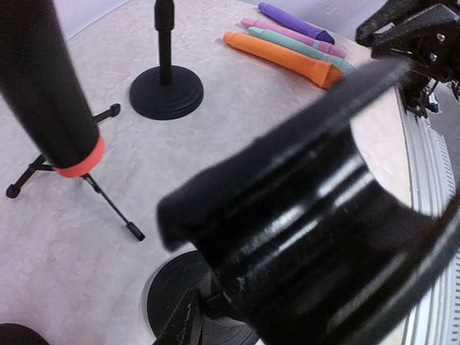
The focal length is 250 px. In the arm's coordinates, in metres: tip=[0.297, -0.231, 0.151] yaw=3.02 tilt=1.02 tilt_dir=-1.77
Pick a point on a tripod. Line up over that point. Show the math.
Tripod: at (37, 165)
Going straight down, the gripper lands at: (233, 298)
Gap right in the image ≈ -0.197 m
Gap up in the image ≈ 0.120 m
Image right, in the arm's axes = (cos(yaw), sin(yaw)) = (cos(3.02), sin(3.02)) = (-0.993, 0.121)
Image up, in the arm's axes = (-sin(yaw), cos(yaw)) = (-0.121, -0.993)
Move = gap right · image right + gap up · image up = -0.197 · (-0.993, 0.121) + 0.120 · (-0.121, -0.993) = (0.181, -0.143) m
New position = tip + move = (0.297, -0.231) + (0.181, -0.143) = (0.478, -0.374) m
Distance to move = √(0.181² + (-0.143)²) = 0.231 m
Lined up already (within 0.02 m)? 0.231 ≥ 0.02, so no
